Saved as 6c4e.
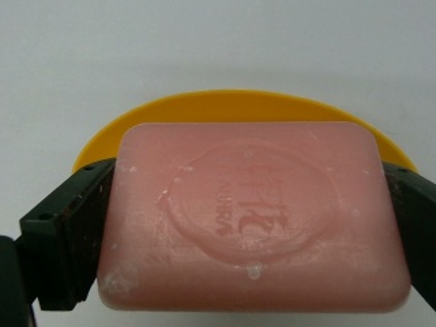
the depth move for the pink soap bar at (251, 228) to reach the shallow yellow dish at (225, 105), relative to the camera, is farther
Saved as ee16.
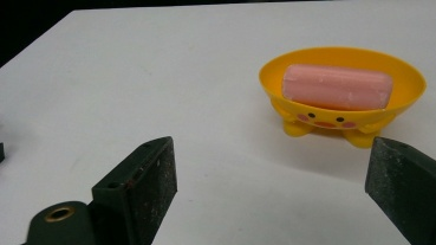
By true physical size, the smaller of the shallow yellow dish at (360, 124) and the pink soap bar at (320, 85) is the pink soap bar.
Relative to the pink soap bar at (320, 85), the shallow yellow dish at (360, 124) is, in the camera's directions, 3.2 centimetres to the right, 2.8 centimetres down and 0.7 centimetres forward.
